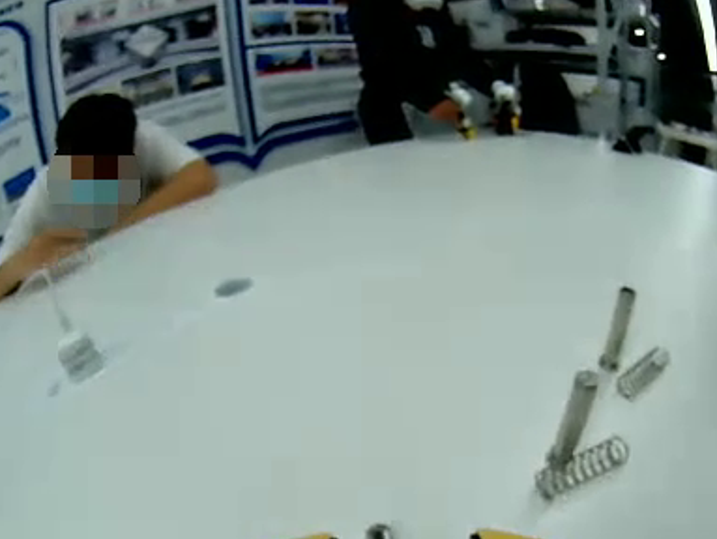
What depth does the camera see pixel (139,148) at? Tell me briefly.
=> Looks like 82 cm.
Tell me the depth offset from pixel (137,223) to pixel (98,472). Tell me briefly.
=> Estimated -61 cm.
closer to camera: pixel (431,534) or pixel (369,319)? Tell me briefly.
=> Going with pixel (431,534).
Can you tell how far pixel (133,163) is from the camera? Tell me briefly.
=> Estimated at 81 cm.
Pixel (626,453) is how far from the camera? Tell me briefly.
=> Close to 16 cm.
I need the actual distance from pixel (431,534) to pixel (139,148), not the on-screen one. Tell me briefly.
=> Roughly 97 cm.
